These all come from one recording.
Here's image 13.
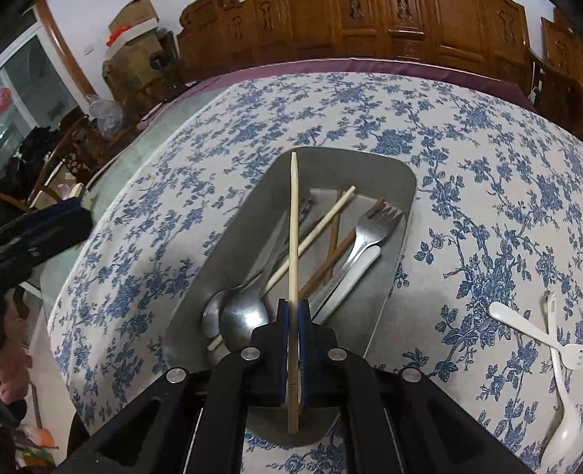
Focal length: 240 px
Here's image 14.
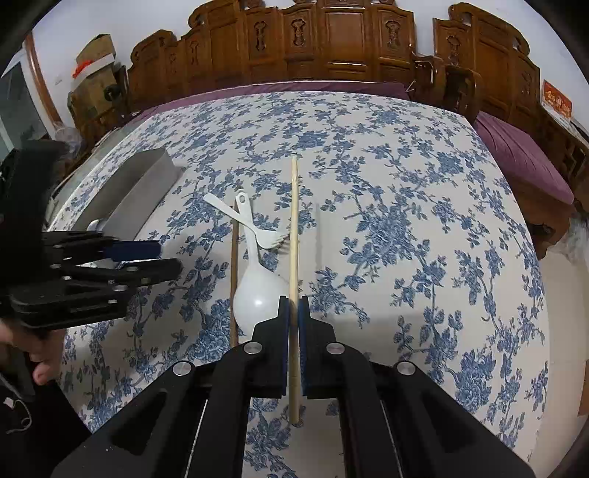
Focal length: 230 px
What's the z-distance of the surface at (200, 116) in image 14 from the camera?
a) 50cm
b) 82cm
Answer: a
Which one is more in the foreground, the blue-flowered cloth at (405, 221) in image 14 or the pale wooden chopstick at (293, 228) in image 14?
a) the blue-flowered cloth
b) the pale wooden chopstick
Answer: b
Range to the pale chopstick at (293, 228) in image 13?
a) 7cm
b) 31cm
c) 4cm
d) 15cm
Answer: d
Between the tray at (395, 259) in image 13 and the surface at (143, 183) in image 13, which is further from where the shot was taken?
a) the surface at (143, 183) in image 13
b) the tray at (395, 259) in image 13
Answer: a
